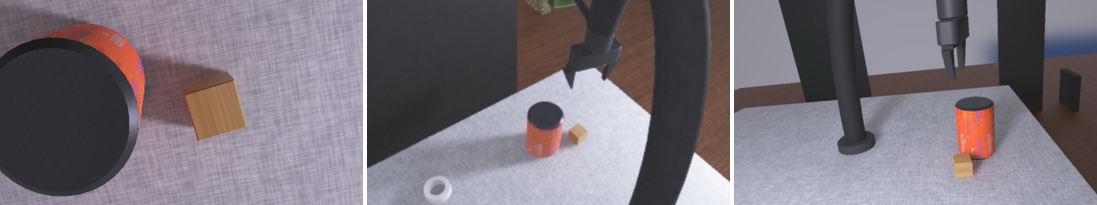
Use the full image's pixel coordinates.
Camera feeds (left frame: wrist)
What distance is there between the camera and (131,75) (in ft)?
0.745

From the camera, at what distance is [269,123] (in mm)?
327

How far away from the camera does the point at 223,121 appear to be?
0.962 feet

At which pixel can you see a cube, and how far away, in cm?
(214, 105), 29.1 cm

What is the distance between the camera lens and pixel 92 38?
0.749ft

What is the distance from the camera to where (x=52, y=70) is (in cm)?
20.2

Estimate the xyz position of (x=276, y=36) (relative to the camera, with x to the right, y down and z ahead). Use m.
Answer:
(0.061, -0.043, 0.315)

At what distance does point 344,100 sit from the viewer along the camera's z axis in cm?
32.6

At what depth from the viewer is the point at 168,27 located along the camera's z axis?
31.0cm

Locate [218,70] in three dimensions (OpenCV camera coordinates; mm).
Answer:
(24, -21, 318)

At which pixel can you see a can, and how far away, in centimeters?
[63, 110], 20.6 centimeters

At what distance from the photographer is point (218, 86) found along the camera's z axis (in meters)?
0.288
